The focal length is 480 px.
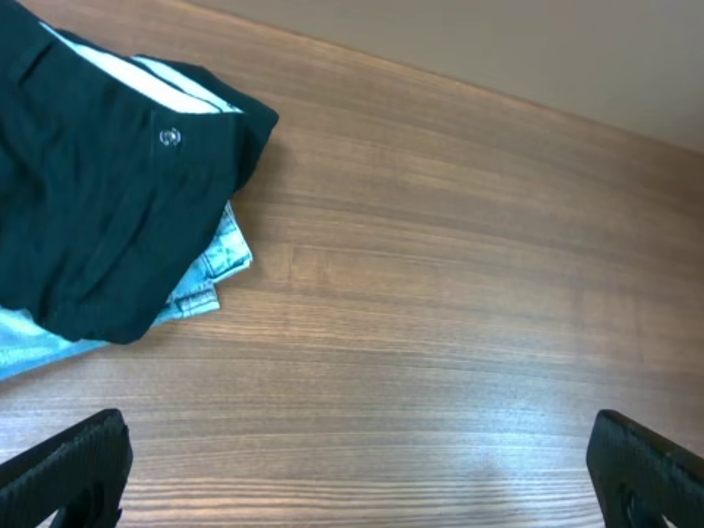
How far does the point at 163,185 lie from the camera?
371mm

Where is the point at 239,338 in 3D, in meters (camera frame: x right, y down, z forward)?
(-0.104, 0.069, 0.445)

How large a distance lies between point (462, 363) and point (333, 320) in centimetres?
15.3

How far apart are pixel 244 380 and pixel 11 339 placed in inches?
7.09

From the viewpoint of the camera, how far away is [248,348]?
444 millimetres

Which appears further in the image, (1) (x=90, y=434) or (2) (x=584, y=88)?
(2) (x=584, y=88)

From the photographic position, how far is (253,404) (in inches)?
16.94

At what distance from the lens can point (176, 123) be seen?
0.383m

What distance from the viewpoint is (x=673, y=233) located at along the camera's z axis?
2.344ft

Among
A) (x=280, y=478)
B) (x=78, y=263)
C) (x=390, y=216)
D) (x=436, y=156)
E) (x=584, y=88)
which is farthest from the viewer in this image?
(x=584, y=88)

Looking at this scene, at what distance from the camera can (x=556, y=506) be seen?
1.643 feet

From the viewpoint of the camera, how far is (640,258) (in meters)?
0.670

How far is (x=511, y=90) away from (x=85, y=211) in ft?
1.874

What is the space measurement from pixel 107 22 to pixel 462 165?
0.431 meters

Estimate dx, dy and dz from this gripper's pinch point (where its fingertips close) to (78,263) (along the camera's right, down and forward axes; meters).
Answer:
(-0.198, -0.034, 0.249)

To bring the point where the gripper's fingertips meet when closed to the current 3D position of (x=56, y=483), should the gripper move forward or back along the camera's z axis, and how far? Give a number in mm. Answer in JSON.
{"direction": "back", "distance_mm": 21}

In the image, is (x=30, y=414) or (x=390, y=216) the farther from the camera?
(x=390, y=216)

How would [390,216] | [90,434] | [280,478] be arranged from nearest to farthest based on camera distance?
[90,434] → [280,478] → [390,216]

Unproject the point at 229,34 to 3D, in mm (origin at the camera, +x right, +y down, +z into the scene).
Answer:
(-141, -264, 549)

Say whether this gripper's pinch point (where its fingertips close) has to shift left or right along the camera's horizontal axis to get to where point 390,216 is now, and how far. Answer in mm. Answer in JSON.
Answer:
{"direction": "right", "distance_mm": 43}

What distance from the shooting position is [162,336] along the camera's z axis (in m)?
0.422

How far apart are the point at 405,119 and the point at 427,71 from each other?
3.74 inches

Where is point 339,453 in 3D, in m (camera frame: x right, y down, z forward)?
(-0.011, 0.177, 0.442)

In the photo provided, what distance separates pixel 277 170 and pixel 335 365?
0.704 feet

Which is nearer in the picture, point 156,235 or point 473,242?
point 156,235

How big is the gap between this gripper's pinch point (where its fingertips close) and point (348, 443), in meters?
0.377

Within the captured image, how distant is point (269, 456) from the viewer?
1.379 feet
